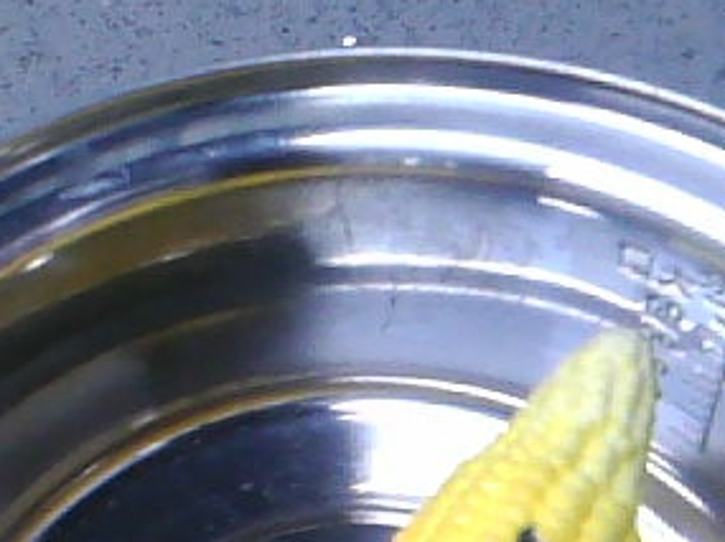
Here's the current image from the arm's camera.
- the spot at (365,441) observed depth: 279 millimeters.
- foreground pick, the spot at (421,187) vs the spot at (248,21): The spot at (421,187).
- true distance the spot at (245,479) to the spot at (662,500): 88 millimeters.
- Euclidean distance the spot at (421,187) to the spot at (563,311): 38 millimeters.
- the spot at (563,311) camera distance: 252 millimeters.
- the spot at (662,500) depth estimate: 250 millimeters.
- depth at the spot at (387,125): 237 millimeters.
